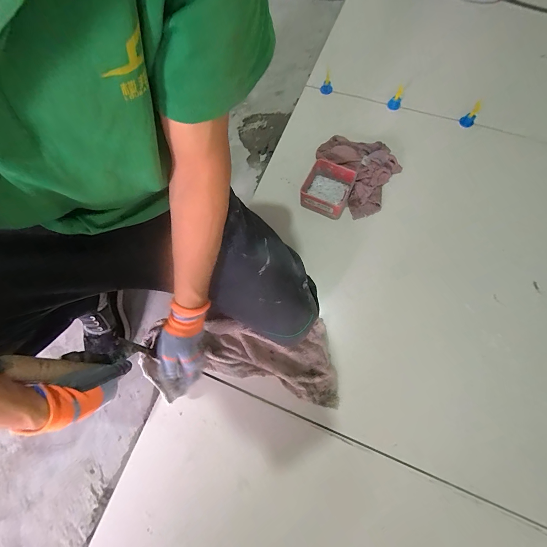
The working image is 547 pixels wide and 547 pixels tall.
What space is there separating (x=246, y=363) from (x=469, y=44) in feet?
3.491

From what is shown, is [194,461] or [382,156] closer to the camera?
[194,461]

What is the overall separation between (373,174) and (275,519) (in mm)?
706

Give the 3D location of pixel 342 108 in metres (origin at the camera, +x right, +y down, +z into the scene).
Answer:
(0.179, -0.429, 0.725)

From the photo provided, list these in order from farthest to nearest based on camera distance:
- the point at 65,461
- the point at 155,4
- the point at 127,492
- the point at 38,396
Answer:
the point at 65,461 → the point at 127,492 → the point at 38,396 → the point at 155,4

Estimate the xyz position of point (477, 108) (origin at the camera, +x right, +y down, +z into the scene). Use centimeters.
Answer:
(45.3, -36.8, 61.9)

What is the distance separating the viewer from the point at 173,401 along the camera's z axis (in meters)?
0.550

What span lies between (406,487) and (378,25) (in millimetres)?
1214

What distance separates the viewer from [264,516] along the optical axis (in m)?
0.488

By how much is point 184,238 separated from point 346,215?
0.404m

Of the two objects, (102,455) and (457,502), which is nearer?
(457,502)

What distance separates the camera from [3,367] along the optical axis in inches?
11.90

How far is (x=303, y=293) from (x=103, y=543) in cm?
57.2

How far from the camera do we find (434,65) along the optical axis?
0.848 m

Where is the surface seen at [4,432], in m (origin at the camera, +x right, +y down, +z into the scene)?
(-0.585, 0.345, 0.604)

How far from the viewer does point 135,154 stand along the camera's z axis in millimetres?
257

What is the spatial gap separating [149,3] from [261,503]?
658 millimetres

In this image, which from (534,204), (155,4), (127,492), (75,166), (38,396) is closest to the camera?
(155,4)

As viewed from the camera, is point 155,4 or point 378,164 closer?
point 155,4

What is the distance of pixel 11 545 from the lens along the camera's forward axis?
535 millimetres

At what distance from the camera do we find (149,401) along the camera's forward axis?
0.586 metres

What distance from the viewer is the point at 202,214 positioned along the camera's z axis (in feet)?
1.143

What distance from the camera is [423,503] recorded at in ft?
1.569
